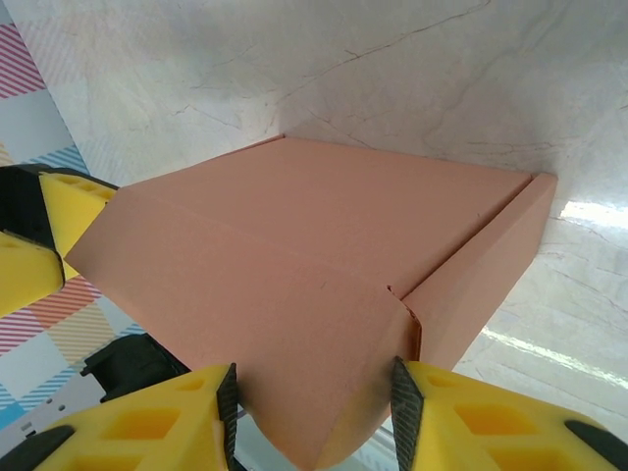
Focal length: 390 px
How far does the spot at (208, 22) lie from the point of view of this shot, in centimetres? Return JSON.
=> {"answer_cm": 23.5}
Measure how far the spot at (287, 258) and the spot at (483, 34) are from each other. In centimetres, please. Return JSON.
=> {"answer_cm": 10.8}
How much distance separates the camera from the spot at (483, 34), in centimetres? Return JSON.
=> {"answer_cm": 13.8}
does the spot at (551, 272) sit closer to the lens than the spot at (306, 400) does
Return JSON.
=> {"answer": false}
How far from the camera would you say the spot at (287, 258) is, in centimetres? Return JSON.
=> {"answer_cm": 10.9}
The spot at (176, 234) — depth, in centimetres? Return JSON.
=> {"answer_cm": 13.7}
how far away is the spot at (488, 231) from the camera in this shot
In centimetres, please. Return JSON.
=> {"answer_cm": 11.7}
